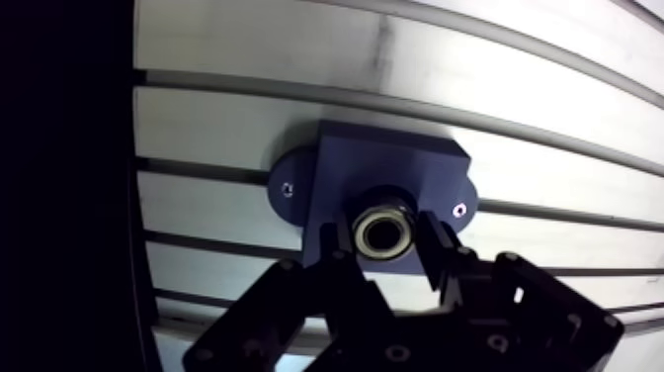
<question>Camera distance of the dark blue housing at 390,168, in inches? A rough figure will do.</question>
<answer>7 inches</answer>
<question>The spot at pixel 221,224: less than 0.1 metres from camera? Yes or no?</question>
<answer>No</answer>
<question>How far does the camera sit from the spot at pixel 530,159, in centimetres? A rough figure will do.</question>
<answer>20 centimetres</answer>
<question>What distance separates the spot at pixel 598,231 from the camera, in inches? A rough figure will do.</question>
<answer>9 inches</answer>
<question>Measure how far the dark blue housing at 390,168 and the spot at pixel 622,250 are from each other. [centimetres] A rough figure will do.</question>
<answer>24 centimetres</answer>
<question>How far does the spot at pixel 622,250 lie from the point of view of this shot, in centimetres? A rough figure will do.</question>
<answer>24 centimetres</answer>
